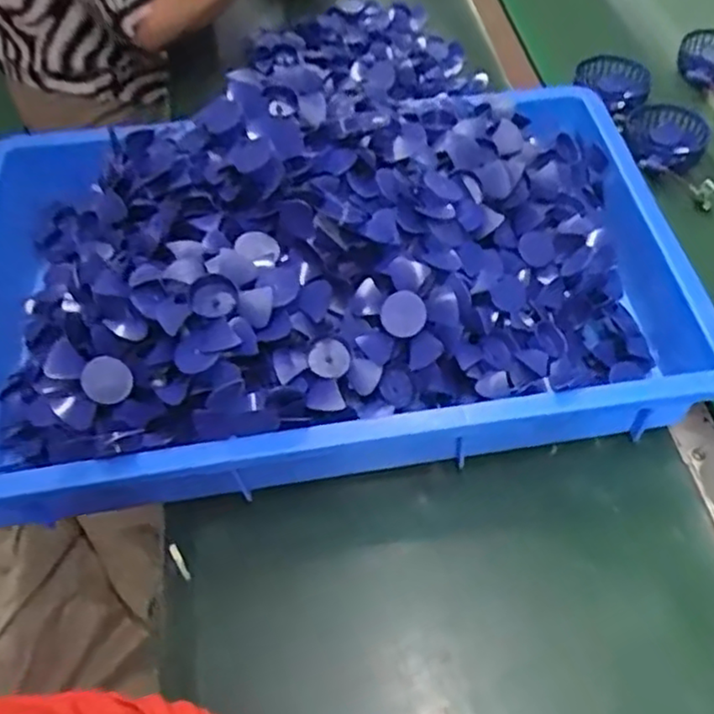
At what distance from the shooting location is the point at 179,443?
0.458 meters

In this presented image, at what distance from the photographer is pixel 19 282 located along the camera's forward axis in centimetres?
66.8

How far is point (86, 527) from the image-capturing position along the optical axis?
1113 mm

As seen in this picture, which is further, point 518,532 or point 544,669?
point 518,532

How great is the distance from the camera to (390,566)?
0.478 metres

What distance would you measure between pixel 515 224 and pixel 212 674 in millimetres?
415

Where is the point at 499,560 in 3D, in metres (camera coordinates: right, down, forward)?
(0.105, 0.150, 0.471)

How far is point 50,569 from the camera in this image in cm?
110.7

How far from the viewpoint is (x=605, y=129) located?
645 millimetres

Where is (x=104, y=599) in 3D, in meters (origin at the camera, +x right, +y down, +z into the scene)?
(-0.398, 0.388, 1.081)

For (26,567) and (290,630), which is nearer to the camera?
(290,630)

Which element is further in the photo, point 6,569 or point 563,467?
point 6,569

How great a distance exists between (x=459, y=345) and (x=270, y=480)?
17.0 centimetres

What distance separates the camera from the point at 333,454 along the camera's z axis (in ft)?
1.514

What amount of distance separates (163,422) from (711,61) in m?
0.756

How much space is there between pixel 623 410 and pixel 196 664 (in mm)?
351

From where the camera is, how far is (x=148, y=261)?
0.523m

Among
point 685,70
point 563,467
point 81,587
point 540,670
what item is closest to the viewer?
point 540,670

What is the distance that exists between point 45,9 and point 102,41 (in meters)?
0.073

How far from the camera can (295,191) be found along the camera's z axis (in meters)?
0.527

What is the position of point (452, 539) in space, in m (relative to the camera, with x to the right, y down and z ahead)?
(0.072, 0.137, 0.485)

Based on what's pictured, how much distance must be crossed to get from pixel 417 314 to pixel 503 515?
0.541 feet

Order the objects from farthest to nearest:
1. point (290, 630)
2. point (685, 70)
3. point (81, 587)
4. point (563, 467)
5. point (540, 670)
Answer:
point (81, 587) > point (685, 70) > point (563, 467) > point (290, 630) > point (540, 670)
